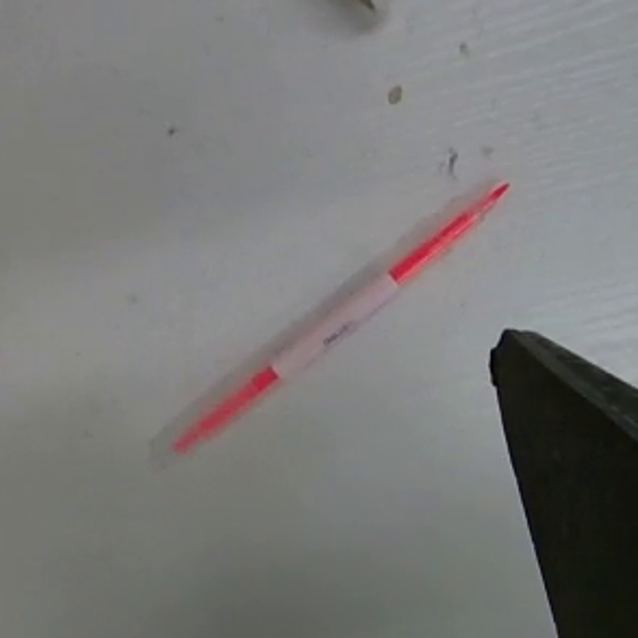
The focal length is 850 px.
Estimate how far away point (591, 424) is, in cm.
10.6
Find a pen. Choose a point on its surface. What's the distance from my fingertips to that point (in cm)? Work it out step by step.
Where the fingertips would meet: pixel (239, 348), depth ≈ 14.9 cm
Pen: pixel (365, 302), depth ≈ 27.3 cm
Forward = object depth - fingertip depth = 27.3 - 14.9 = 12.4 cm
Right of the fingertips ≈ 3.6 cm
Down from the fingertips ≈ -0.1 cm
Total distance = sqrt(forward^2 + right^2 + down^2) = sqrt(12.4^2 + 3.6^2 + (-0.1)^2) = 12.9 cm
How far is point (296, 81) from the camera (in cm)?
26.1
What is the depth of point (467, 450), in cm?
28.0
